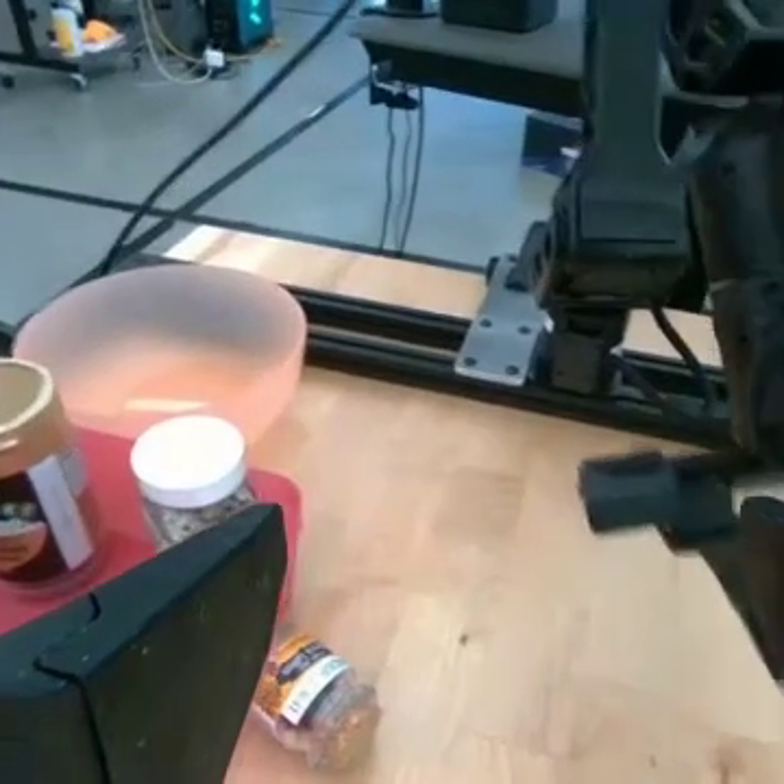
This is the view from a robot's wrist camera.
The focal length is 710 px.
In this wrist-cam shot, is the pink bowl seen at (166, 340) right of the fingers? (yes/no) no
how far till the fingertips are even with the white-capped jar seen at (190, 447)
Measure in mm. 174 mm
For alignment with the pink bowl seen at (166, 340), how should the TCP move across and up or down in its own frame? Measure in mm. left by 205 mm / down by 75 mm
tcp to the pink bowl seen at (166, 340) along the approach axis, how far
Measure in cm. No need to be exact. 38 cm
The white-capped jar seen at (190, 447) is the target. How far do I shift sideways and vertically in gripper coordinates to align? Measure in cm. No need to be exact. left by 12 cm / down by 6 cm
